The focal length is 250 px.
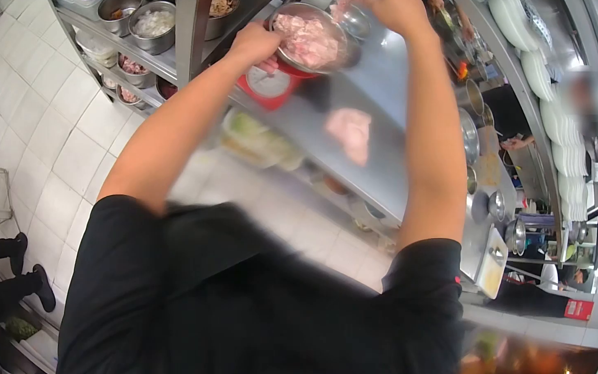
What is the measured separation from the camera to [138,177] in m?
0.217

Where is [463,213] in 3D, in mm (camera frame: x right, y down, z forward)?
(219, 34, 283)

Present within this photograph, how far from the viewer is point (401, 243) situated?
0.967 ft

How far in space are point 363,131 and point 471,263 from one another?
36.57 inches

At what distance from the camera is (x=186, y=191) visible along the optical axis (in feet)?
4.494

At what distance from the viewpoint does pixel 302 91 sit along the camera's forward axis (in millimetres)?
608

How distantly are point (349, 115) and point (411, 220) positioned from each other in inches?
17.41

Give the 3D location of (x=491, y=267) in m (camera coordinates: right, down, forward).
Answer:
(1.102, 0.457, 1.073)

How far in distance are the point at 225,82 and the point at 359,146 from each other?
0.453 meters

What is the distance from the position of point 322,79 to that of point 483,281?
1289 millimetres

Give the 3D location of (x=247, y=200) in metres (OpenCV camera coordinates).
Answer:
(-0.287, 0.077, 1.400)

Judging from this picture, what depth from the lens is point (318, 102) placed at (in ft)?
2.076

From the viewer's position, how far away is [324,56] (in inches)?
18.08

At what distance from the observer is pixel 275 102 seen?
1.938 ft

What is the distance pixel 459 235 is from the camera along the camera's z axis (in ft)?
0.915

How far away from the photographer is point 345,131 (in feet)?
2.160
